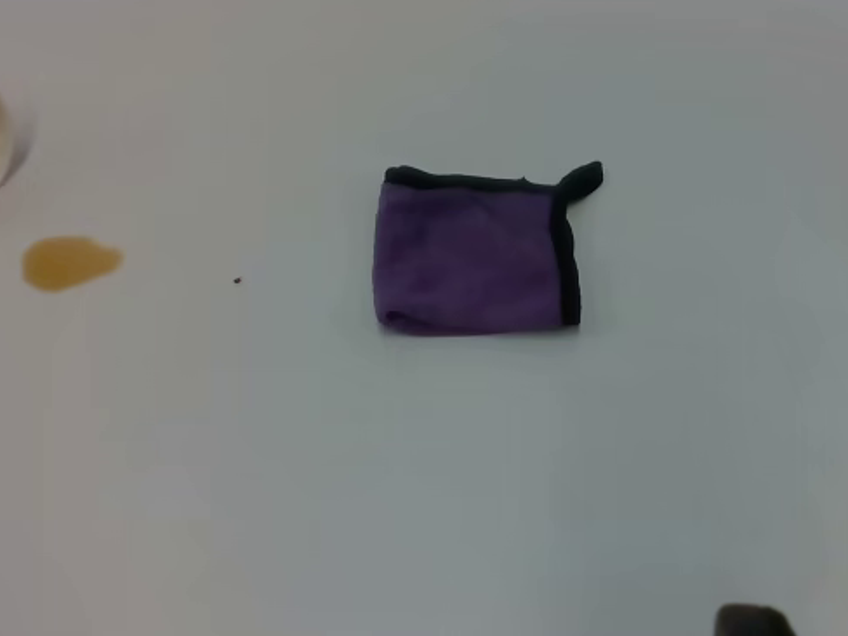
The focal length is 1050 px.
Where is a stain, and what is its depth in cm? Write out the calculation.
Pixel: (59, 263)
Edge pixels: (23, 264), (120, 264)
Apparent span = 120 − 23 = 97 px
True span ≈ 5.3 cm
Depth = focal length × true span ÷ apparent span = 1050 × 5.3 ÷ 97 = 57.4 cm
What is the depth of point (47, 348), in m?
0.562
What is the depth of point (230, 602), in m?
0.490
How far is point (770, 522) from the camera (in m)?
0.520
